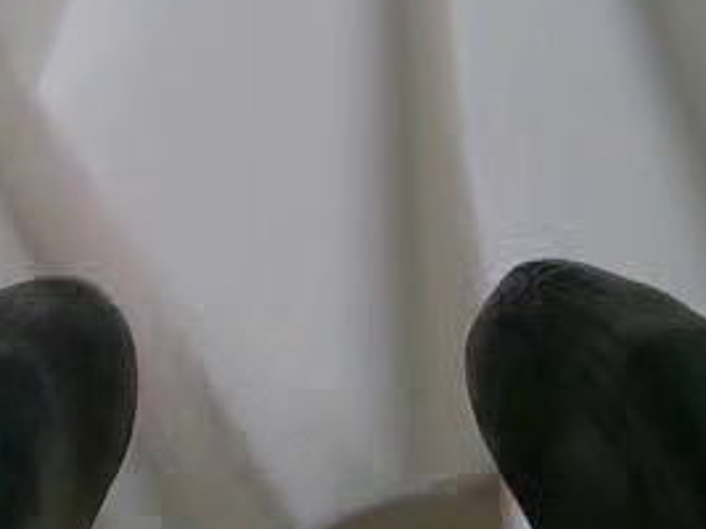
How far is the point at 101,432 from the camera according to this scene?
0.09 metres

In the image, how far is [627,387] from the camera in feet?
0.25

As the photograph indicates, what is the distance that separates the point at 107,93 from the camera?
6.29 inches

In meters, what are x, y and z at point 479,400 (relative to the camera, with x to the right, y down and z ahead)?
(0.012, 0.013, 0.101)

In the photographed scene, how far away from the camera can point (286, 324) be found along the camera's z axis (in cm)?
13.3

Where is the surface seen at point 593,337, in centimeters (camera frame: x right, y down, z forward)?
(1.8, 0.5, 8.2)

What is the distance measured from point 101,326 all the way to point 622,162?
91 mm

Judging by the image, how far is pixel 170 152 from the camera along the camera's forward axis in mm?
153

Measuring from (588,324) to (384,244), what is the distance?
2.57 inches

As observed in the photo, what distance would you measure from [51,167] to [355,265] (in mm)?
44

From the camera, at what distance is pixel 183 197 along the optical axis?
148 mm

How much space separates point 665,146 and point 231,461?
0.279 ft

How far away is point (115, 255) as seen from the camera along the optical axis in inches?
5.28

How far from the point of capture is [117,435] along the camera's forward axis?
96 mm

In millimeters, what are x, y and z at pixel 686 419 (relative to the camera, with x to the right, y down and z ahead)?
(21, 10, 70)

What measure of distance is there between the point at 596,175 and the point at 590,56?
2.7cm

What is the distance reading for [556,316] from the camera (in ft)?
0.29
